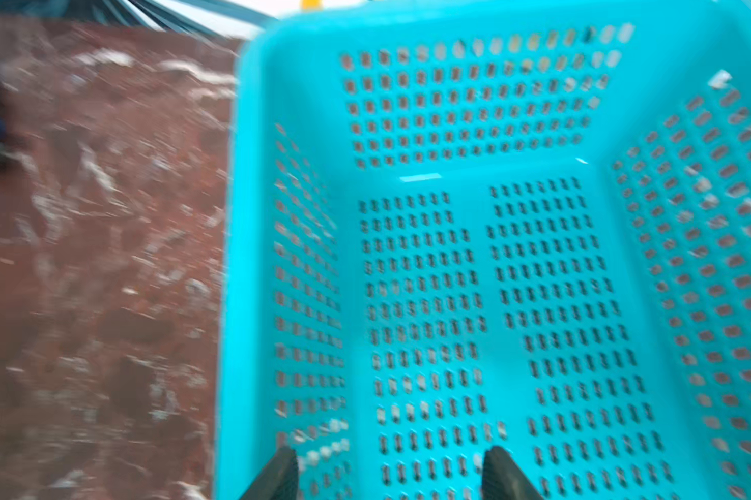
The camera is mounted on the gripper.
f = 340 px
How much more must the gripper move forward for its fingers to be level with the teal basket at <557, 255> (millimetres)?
158 mm forward.
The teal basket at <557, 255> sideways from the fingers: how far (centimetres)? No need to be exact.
It's 12 cm right.
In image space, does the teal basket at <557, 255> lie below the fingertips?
No.
